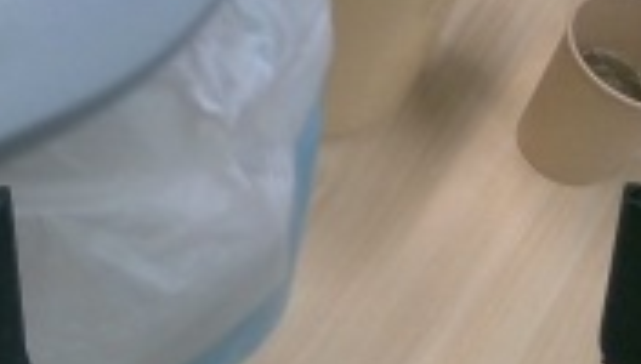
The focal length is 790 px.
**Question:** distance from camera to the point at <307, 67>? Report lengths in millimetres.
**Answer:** Its depth is about 155 millimetres.

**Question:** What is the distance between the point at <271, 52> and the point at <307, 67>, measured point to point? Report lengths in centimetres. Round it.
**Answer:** roughly 2 centimetres

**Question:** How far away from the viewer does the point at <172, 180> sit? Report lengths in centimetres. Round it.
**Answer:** Roughly 13 centimetres.

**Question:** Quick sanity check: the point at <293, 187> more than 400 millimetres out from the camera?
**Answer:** nope

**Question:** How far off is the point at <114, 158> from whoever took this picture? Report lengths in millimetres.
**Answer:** I'd estimate 119 millimetres.

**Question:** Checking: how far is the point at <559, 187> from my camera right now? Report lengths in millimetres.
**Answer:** 424 millimetres from the camera.

